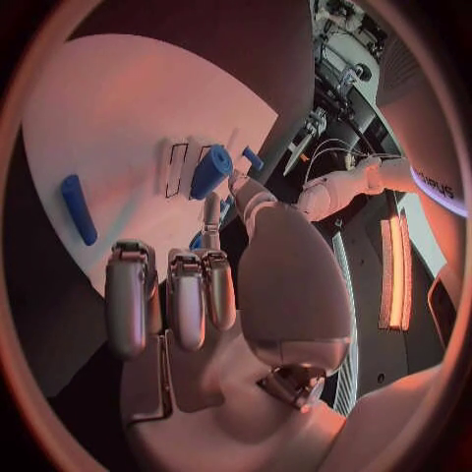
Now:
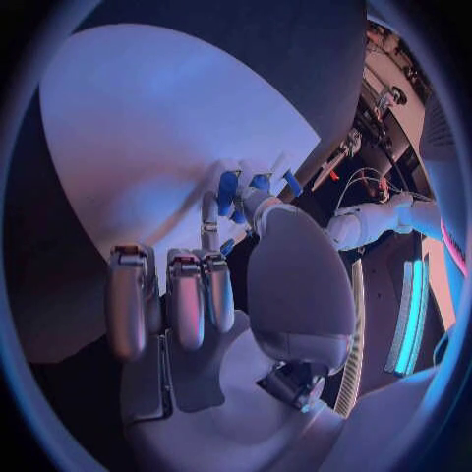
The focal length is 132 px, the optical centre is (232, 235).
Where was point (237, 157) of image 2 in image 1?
[184, 134]
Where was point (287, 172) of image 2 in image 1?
[246, 149]
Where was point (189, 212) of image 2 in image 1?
[145, 196]
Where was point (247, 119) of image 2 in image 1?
[186, 94]
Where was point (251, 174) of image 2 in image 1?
[199, 146]
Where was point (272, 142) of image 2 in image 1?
[220, 116]
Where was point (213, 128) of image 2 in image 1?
[154, 106]
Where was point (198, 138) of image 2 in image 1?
[140, 117]
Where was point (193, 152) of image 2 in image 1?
[138, 132]
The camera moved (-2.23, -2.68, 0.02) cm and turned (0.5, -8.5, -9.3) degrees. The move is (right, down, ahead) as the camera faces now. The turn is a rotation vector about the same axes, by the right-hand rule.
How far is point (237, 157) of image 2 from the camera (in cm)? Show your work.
Same point in image 1: (184, 134)
Lens distortion: too large to triangulate
Depth ≈ 12.0 cm
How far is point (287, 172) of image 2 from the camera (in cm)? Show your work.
Same point in image 1: (246, 149)
Lens distortion: too large to triangulate
Depth ≈ 22.4 cm
